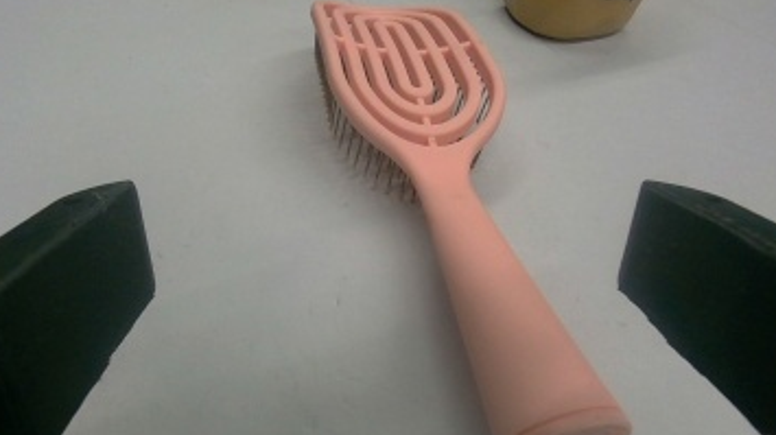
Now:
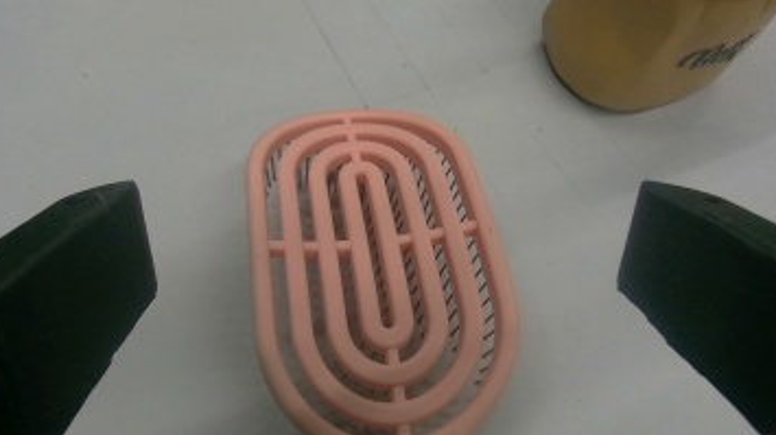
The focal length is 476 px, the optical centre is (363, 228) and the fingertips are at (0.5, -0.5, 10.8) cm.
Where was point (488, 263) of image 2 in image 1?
[481, 60]
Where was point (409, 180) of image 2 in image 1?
[423, 29]
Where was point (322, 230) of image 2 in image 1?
[366, 43]
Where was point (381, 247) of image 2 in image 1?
[407, 54]
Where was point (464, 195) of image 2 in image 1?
[462, 33]
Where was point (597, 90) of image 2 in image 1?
[544, 19]
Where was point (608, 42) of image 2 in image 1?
out of view
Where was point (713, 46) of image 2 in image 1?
out of view
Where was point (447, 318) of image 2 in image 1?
[456, 87]
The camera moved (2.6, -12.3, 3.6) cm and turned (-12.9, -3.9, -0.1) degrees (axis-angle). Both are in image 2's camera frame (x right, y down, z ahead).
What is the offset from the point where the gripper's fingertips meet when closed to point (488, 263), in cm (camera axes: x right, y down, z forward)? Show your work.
Same point in image 1: (481, 60)
Lens distortion: small
With the camera's turn undone = (481, 60) rotated by (12.9, 3.9, 0.1) degrees = (533, -79)
Shift in y = -79 - 263 = -342 px
Pixels from centre = -79 - 228 = -307 px
Depth = (focal length · move down - pixels from centre · move ahead) / shift = (476 · (-12.3) - (-307) · 3.6) / (-342) = (-5854.8 - (-1105.2)) / (-342) = -4749.6 / (-342) = 13.9 cm
Right of the camera = (x - centre x) · depth / focal length = (488 - 363) · 13.9 / 476 = 3.7 cm
Down from the camera = (y - centre y) · depth / focal length = (263 - 228) · 13.9 / 476 = 1.0 cm
Offset = (right, down, depth) - fingertips = (3.7, 1.0, 13.9) - (0.5, -0.5, 10.8) = (3.2, 1.5, 3.1) cm
If I closed now, would that point be between the fingertips? no
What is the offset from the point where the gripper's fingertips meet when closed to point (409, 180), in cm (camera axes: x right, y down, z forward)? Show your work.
Same point in image 1: (423, 29)
Lens distortion: small
With the camera's turn undone = (423, 29) rotated by (12.9, 3.9, 0.1) degrees = (467, -116)
Shift in y = -116 - 180 = -296 px
Pixels from centre = -116 - 228 = -344 px
Depth = (focal length · move down - pixels from centre · move ahead) / shift = (476 · (-12.3) - (-344) · 3.6) / (-296) = (-5854.8 - (-1238.4)) / (-296) = -4616.4 / (-296) = 15.6 cm
Right of the camera = (x - centre x) · depth / focal length = (409 - 363) · 15.6 / 476 = 1.5 cm
Down from the camera = (y - centre y) · depth / focal length = (180 - 228) · 15.6 / 476 = -1.6 cm
Offset = (right, down, depth) - fingertips = (1.5, -1.6, 15.6) - (0.5, -0.5, 10.8) = (1.0, -1.1, 4.8) cm
If I closed now, would that point be between the fingertips? no
